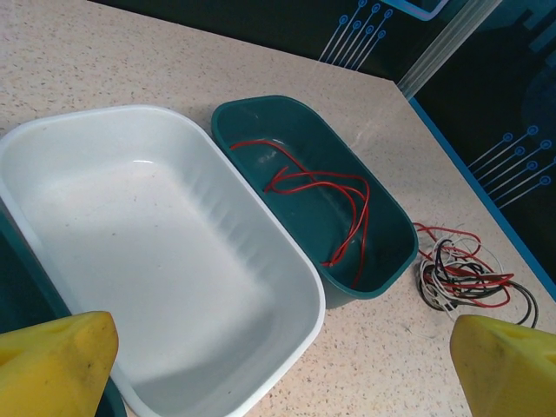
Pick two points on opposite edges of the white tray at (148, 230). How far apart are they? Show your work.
Real size ≈ 16.1 cm
Edge pixels: (69, 308), (255, 193)
Size in the image = √((255 − 69)² + (308 − 193)²) = 219 px
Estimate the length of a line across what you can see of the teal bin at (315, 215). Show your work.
Real size ≈ 24.7 cm
Edge pixels: (257, 98), (386, 289)
Size in the image = √((386 − 257)² + (289 − 98)²) = 230 px
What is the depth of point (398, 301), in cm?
39.6
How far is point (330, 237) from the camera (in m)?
0.400
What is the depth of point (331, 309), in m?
0.346
